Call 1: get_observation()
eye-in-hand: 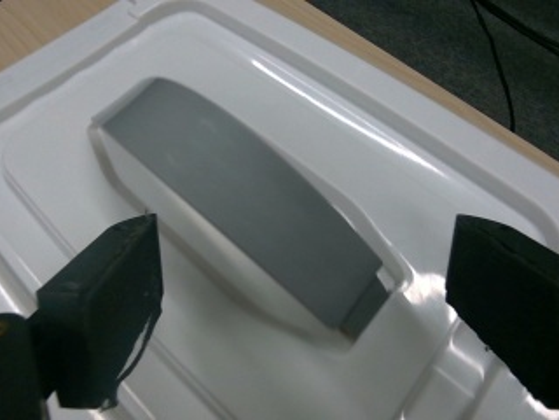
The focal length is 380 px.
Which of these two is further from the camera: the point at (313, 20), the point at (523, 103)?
point at (523, 103)

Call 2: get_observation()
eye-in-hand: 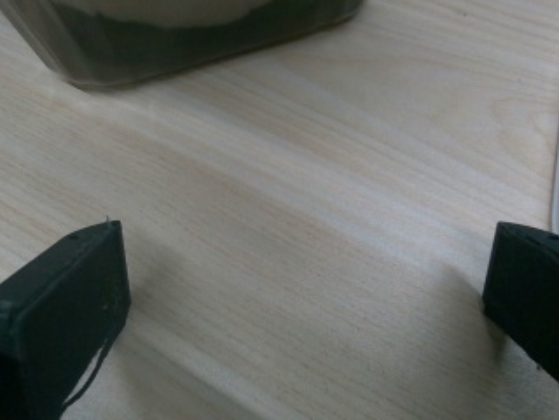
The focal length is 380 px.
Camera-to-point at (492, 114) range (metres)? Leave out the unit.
0.13

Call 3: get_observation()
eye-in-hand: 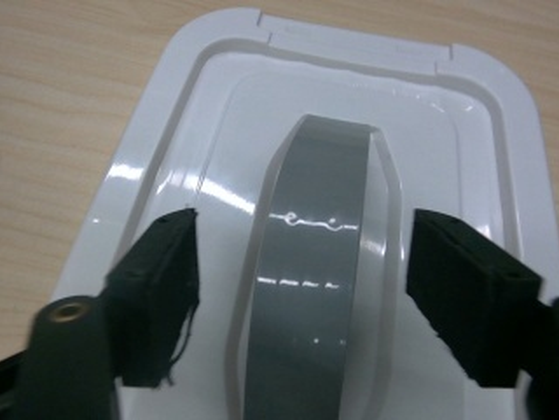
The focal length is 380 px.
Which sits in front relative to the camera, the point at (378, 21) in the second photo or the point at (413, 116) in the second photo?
point at (413, 116) in the second photo

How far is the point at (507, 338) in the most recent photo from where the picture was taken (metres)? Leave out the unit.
0.07

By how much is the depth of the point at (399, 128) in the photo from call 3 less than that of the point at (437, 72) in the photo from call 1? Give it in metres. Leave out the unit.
1.06

